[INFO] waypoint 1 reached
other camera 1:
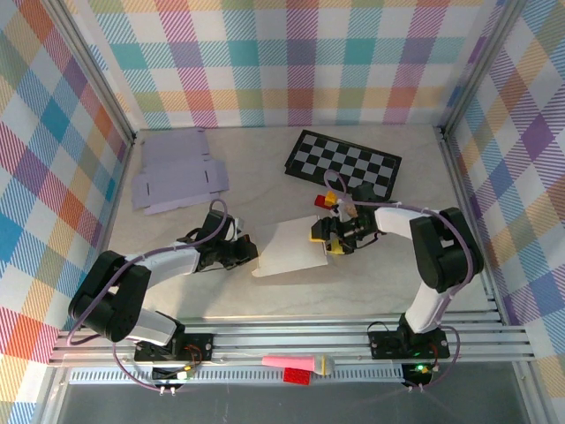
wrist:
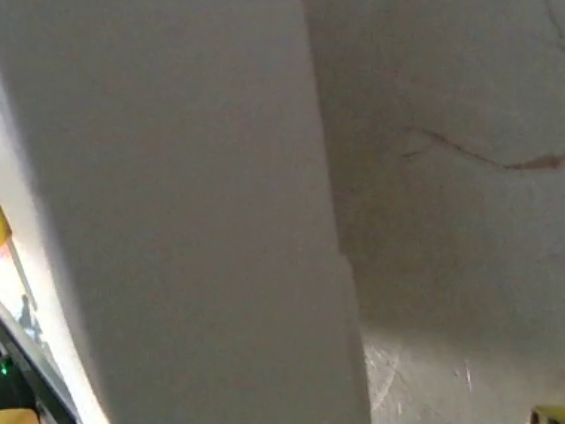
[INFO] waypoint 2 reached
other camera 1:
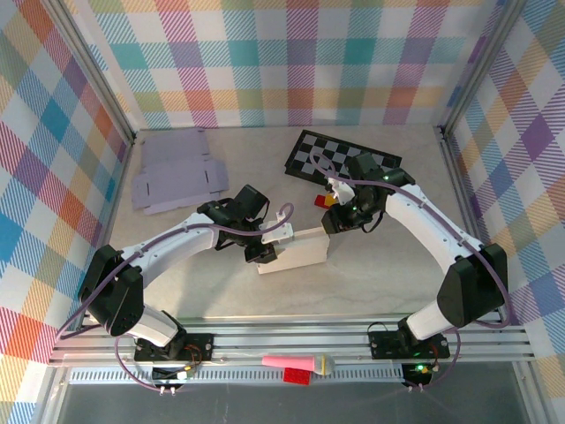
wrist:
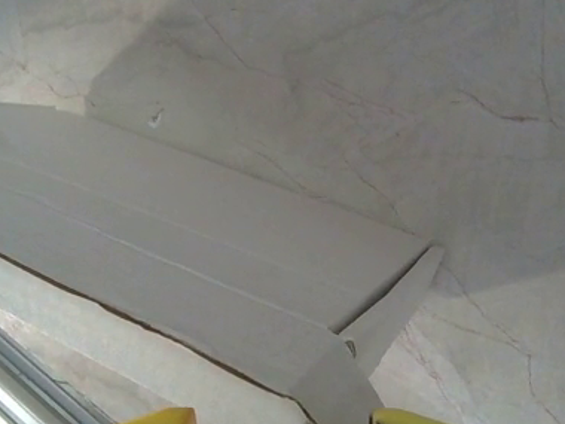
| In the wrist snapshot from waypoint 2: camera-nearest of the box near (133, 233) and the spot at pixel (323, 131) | box near (133, 233) |
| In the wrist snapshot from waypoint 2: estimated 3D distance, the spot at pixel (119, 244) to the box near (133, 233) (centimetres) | 1 |
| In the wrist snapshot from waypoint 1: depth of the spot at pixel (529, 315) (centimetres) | 9 |
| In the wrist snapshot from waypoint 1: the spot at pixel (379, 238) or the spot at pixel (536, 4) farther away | spot at pixel (379, 238) |
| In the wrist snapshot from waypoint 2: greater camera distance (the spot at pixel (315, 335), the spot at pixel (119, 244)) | spot at pixel (119, 244) |
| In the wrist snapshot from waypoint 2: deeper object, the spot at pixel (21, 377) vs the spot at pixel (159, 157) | spot at pixel (21, 377) |
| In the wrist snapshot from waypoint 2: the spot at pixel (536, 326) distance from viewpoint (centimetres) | 22 |
